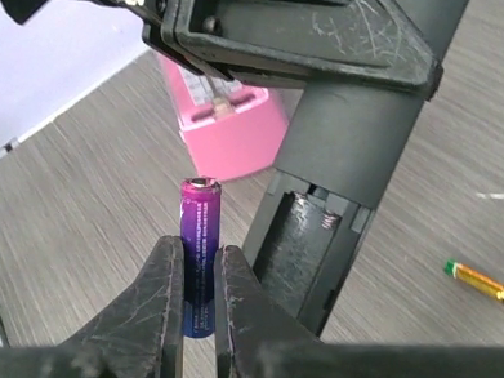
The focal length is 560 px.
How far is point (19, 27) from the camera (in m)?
0.673
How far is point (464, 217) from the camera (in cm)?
40.0
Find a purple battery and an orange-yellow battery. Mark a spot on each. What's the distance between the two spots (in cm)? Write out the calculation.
Purple battery: at (200, 191), depth ≈ 14.0 cm
Orange-yellow battery: at (458, 270), depth ≈ 36.9 cm
Gap across the image ≈ 17.4 cm
Depth gap = 36.9 - 14.0 = 22.9 cm
Distance = sqrt(gap across the image^2 + depth gap^2) = sqrt(17.4^2 + 22.9^2) = 28.8 cm
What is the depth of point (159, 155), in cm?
56.3
